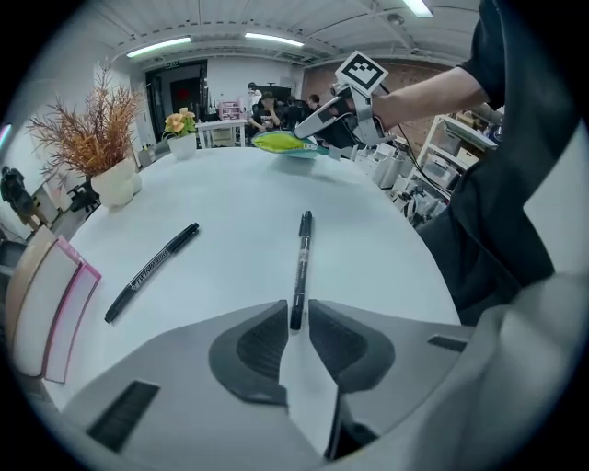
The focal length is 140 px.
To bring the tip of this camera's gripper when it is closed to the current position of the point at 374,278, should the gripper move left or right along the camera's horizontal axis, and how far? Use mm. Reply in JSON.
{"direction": "right", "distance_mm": 78}

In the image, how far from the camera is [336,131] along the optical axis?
9.07 inches

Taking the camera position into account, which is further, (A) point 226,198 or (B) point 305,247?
(A) point 226,198

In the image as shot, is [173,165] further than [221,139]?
No

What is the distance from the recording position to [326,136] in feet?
0.799

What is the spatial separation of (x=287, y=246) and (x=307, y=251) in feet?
0.079

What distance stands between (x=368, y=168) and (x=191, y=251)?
2228 millimetres

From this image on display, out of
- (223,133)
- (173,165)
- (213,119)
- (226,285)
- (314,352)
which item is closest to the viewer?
(314,352)

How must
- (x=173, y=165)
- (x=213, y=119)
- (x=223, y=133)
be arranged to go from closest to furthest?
(x=173, y=165) < (x=213, y=119) < (x=223, y=133)

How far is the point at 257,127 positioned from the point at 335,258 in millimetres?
2327

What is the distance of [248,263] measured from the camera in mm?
132

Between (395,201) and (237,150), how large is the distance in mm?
1896

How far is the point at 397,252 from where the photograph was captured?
16.4cm

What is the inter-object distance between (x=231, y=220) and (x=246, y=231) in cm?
3.0

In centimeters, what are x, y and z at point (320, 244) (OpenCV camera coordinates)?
(3.0, 1.2, 15.9)

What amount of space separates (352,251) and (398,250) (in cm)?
7.8

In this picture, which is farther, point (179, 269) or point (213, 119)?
point (213, 119)

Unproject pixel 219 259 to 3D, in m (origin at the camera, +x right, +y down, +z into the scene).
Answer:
(-0.076, 0.026, 0.130)

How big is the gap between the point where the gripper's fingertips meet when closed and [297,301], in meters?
0.006

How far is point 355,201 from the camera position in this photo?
241 mm

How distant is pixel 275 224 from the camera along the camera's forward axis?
0.570 feet

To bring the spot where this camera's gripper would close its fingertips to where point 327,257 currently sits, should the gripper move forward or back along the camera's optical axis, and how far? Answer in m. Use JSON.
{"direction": "forward", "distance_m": 0.038}

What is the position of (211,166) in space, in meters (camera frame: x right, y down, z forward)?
(-0.202, -0.164, 0.288)

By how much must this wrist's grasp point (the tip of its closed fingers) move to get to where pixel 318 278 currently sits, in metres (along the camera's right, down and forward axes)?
(0.016, -0.011, 0.020)

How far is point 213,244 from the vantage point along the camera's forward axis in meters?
0.142

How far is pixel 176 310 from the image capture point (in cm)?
8.9

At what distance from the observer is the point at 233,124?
1.273 m
